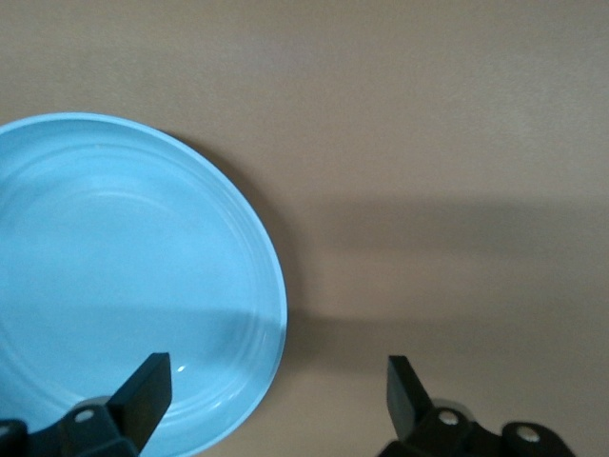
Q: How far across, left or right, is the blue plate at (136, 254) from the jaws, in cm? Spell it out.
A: eight centimetres left
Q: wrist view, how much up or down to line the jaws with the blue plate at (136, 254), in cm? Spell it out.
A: four centimetres up
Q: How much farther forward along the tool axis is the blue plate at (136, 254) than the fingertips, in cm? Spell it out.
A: five centimetres
